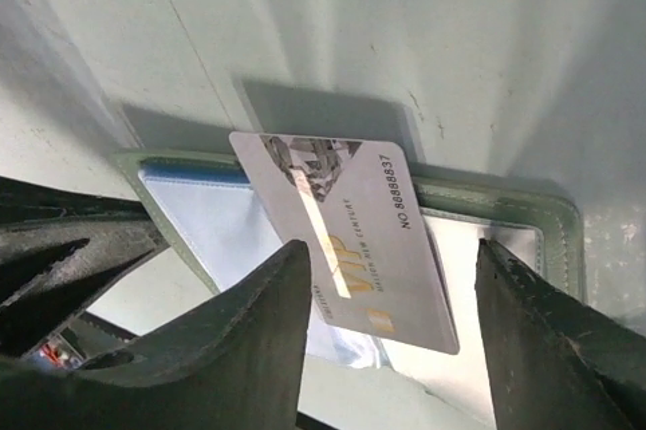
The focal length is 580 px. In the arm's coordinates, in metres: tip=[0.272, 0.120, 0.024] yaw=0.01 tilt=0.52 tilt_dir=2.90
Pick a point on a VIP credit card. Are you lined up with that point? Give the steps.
VIP credit card: at (333, 188)
Where the gripper would land: (409, 227)
Gap right in the picture ≈ -0.022 m
Gap up in the picture ≈ 0.006 m
Picture right, in the arm's axes = (cos(yaw), sin(yaw)) = (cos(0.01), sin(0.01)) = (1.000, 0.010)
Picture up, in the arm's axes = (-sin(yaw), cos(yaw)) = (-0.010, 1.000)
Move = gap right × picture right + gap up × picture up = -0.022 × (1.000, 0.010) + 0.006 × (-0.010, 1.000) = (-0.022, 0.006) m
Target = tip + move = (0.272, 0.120) + (-0.022, 0.006) = (0.250, 0.126) m
Distance to move = √((-0.022)² + 0.006²) = 0.023 m
Lined up (within 0.02 m)? 0.023 ≥ 0.02, so no
